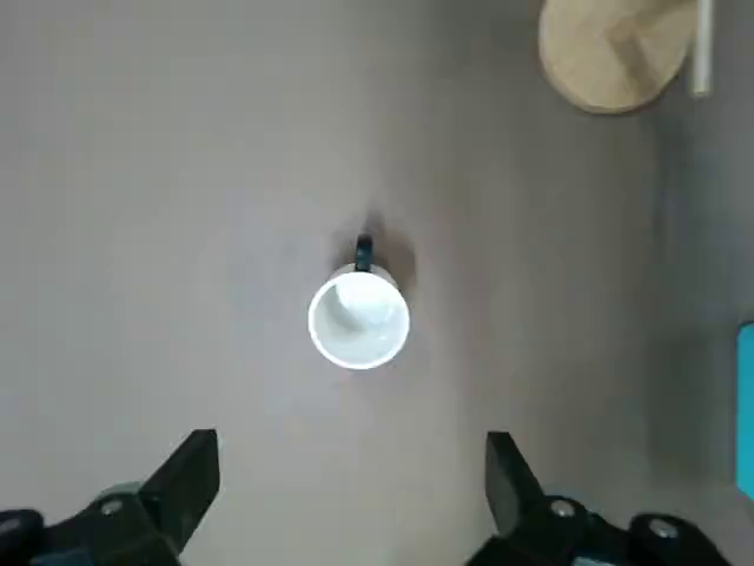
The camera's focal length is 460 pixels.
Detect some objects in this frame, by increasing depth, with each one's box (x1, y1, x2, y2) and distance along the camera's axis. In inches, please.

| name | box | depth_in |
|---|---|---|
| white rod | [692, 0, 714, 97] | 13.0 |
| round wooden disc | [540, 0, 696, 113] | 17.8 |
| white mug | [307, 236, 410, 370] | 20.5 |

